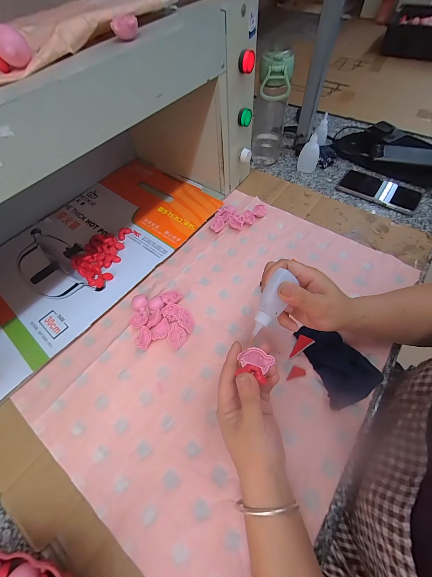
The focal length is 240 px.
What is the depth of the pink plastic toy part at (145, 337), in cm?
36.2
